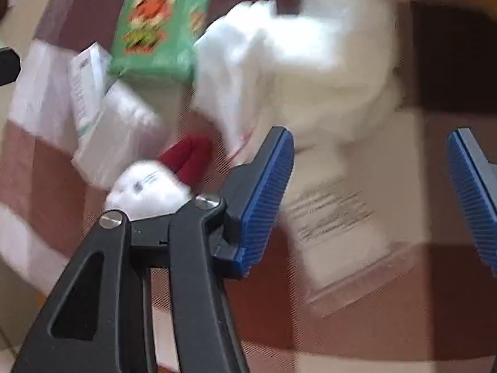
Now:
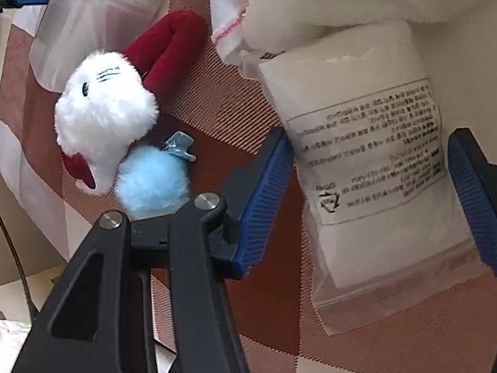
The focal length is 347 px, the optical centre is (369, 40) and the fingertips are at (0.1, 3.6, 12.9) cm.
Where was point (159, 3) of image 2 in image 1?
[169, 125]
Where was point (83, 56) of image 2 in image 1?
[124, 164]
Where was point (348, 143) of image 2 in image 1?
[314, 206]
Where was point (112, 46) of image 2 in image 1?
[142, 156]
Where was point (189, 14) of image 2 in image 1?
[203, 139]
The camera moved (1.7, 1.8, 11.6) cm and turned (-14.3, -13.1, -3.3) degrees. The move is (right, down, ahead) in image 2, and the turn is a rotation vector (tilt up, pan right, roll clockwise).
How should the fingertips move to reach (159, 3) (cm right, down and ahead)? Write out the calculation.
Same point in image 1: (169, 125)
Lens distortion: too large to triangulate
Depth: about 18.1 cm
Right of the camera: about -12.6 cm
Down from the camera: about -2.3 cm
Offset = (right, down, depth) - fingertips = (-12.6, -2.3, 18.1) - (0.1, 3.6, 12.9) = (-12.7, -5.9, 5.2) cm
Between the fingers? no
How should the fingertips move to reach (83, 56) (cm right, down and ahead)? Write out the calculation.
Same point in image 1: (124, 164)
Lens distortion: large, but it mostly cancels out here
With the camera's turn undone = (124, 164) rotated by (14.3, 13.1, 3.3) degrees = (233, 54)
Parallax in x = 233 - 83 = 150 px
Pixels from centre = 233 - 369 = -136 px
Depth = (focal length * move right - pixels from centre * move ahead) / parallax = (347 * 1.7 - (-136) * 11.6) / 150 = (589.9 - (-1577.6)) / 150 = 2167.5 / 150 = 14.4 cm
Right of the camera: about -15.9 cm
Down from the camera: about 0.9 cm
Offset = (right, down, depth) - fingertips = (-15.9, 0.9, 14.4) - (0.1, 3.6, 12.9) = (-16.0, -2.7, 1.5) cm
Between the fingers? no
